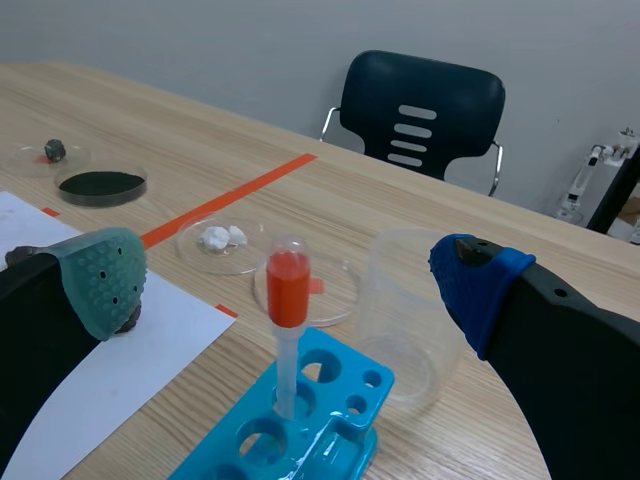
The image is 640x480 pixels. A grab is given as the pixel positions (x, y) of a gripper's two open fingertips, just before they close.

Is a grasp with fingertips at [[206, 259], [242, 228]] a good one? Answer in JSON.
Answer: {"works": true}

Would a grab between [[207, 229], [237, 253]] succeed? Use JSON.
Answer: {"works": true}

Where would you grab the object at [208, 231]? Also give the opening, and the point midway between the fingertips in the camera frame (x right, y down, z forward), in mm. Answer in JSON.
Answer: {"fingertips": [[200, 255], [243, 230]], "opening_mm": 57, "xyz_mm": [-96, 4, 364]}

